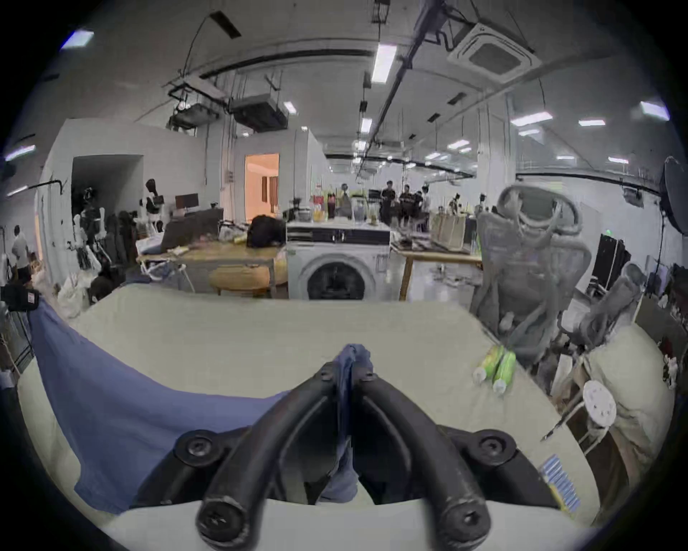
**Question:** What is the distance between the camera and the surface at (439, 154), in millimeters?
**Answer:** ~6495 millimeters.

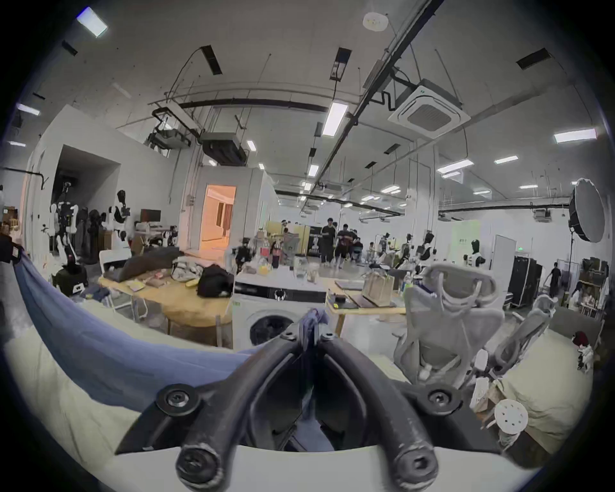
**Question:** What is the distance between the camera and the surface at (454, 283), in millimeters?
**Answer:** ~584 millimeters.

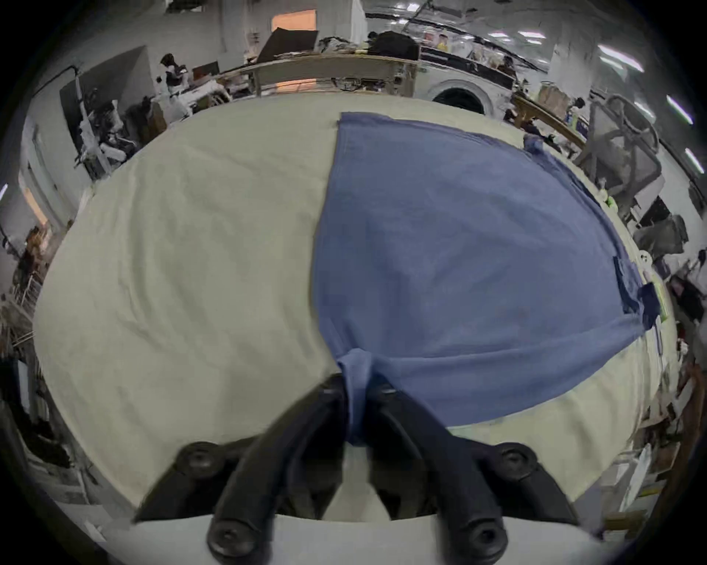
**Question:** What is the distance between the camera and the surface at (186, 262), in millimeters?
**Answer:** ~141 millimeters.

